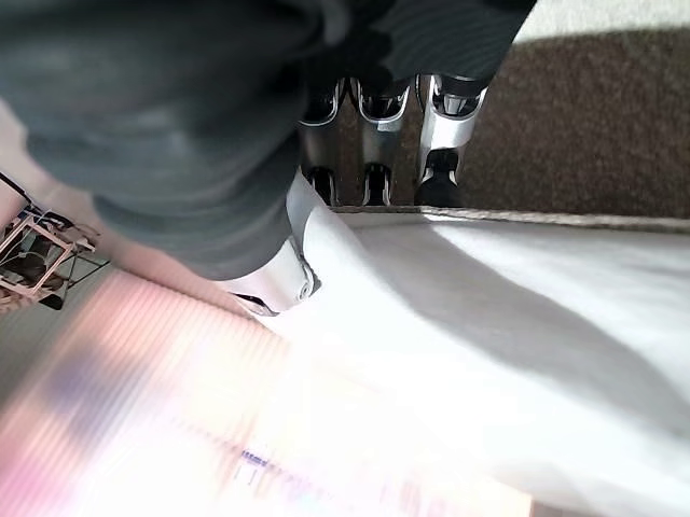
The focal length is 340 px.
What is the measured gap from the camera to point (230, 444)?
1379 millimetres

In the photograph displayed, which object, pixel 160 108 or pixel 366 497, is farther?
pixel 366 497

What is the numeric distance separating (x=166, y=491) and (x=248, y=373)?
1.715 feet

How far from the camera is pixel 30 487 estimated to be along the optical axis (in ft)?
4.484

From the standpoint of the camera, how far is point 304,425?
1384 millimetres

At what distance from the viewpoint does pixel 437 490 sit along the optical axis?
1.253 metres

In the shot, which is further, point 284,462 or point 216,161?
point 284,462

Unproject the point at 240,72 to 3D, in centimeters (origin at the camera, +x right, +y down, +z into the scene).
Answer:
(-2.6, -6.0, 10.2)

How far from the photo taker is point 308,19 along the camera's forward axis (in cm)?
10.6

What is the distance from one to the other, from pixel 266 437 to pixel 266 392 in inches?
6.83

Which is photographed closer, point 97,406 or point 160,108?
point 160,108

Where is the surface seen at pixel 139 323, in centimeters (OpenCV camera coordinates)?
(-90.6, 23.4, 164.3)

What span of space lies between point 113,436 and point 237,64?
1749 mm

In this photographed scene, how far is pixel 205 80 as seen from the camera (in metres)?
0.097

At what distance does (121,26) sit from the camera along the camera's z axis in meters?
0.082

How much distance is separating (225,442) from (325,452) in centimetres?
40.6

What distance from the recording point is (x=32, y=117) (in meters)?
0.099
